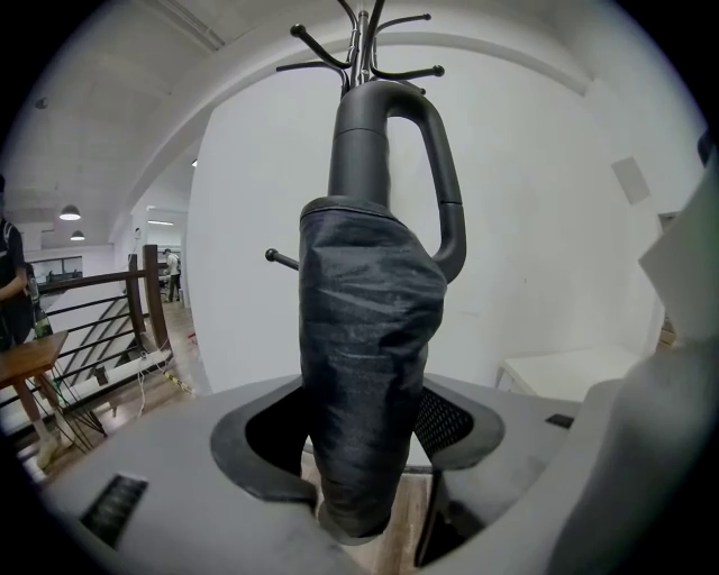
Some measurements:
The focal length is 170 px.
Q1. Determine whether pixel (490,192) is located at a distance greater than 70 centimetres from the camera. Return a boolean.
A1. false

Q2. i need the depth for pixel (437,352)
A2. That's 51.0 centimetres.

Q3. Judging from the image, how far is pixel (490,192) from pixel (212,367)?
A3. Somewhere around 157.8 centimetres.

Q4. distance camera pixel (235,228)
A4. Pixel (235,228) sits about 62.3 centimetres away.

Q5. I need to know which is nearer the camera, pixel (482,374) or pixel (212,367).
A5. I'd say pixel (482,374).

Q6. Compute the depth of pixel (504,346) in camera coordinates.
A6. I'd say 46.0 centimetres.

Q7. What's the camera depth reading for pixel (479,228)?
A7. The depth is 44.4 centimetres.

